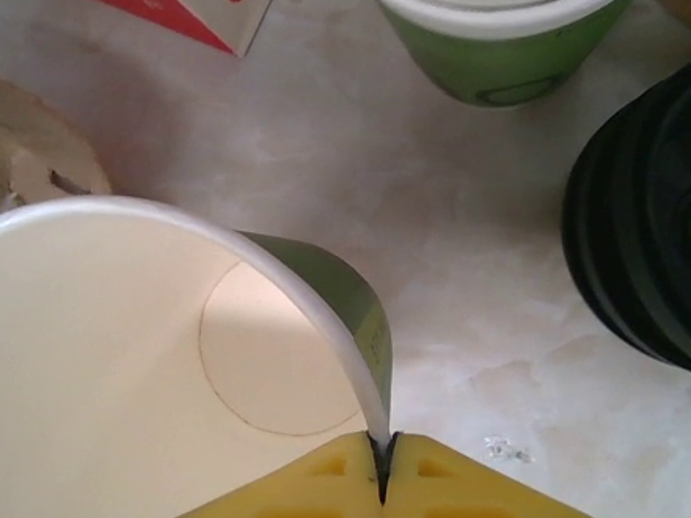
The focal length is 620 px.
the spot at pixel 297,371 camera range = 0.18 meters
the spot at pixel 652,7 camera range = 0.21 meters
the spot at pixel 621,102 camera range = 0.21 meters
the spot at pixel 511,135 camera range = 0.22 meters
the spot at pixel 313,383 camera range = 0.18 meters
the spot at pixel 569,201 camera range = 0.18 meters
